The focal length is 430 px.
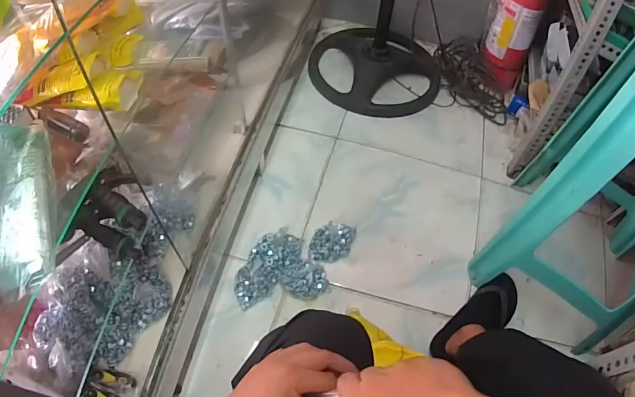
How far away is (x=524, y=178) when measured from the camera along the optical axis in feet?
3.441

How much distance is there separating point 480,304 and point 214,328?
1.838ft

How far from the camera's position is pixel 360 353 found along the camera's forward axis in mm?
491

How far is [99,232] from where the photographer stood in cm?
57.6

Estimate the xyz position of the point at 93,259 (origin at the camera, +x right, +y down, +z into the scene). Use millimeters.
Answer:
(-370, 95, 629)

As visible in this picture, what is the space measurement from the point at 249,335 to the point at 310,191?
1.257ft

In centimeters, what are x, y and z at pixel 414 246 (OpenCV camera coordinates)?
(22.8, 11.1, 97.2)

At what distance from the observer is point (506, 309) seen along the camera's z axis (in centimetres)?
84.1

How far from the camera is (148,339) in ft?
2.206

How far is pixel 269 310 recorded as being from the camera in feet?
2.808

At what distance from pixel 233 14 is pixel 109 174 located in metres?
0.447

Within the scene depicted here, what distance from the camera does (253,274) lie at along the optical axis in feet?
2.879

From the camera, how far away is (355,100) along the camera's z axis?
3.968ft

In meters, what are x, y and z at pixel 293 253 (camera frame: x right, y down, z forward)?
(-0.053, 0.120, 0.916)

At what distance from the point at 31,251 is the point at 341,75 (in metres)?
1.043

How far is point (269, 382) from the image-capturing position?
1.185ft
